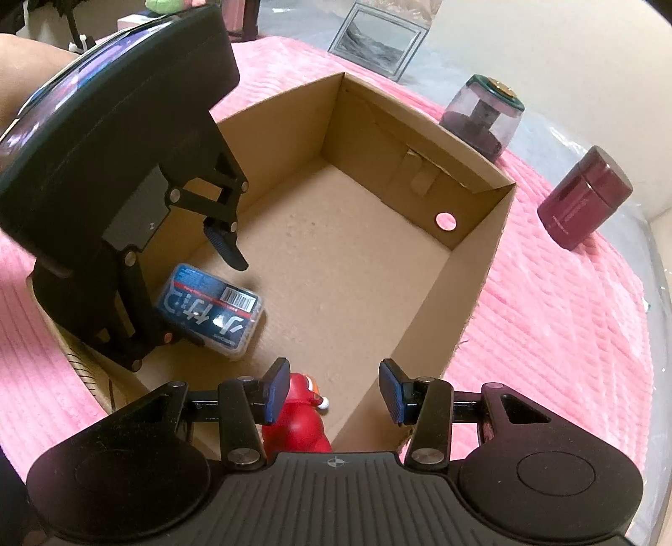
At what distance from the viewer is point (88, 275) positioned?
0.105 meters

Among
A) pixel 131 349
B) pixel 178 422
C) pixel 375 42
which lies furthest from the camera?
pixel 375 42

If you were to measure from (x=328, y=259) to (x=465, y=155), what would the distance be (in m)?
0.174

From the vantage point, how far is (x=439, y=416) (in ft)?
0.236

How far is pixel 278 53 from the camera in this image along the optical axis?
0.542 m

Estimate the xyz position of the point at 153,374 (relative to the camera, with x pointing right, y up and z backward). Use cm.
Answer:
(-15.2, -7.1, -22.5)

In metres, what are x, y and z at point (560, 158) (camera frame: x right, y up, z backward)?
(0.684, 0.400, -0.708)

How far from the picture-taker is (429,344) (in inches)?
7.97

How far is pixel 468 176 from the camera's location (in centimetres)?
28.1

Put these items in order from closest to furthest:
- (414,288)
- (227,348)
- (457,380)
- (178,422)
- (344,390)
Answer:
(178,422) → (227,348) → (344,390) → (457,380) → (414,288)

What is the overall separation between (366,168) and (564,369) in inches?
14.53

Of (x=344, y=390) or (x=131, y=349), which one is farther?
(x=344, y=390)

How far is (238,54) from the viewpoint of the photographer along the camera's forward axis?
1.743 feet

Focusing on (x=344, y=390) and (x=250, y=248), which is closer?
(x=344, y=390)

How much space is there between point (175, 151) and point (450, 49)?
50.28 inches

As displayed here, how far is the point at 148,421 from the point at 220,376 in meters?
0.182

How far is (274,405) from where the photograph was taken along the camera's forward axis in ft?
0.317

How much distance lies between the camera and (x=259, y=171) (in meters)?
0.286

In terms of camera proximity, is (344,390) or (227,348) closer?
(227,348)

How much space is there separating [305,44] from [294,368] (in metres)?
0.776

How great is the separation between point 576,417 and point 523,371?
0.398ft

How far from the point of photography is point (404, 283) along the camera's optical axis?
0.327 m

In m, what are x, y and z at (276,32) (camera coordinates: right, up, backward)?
(-0.166, 0.737, -0.660)
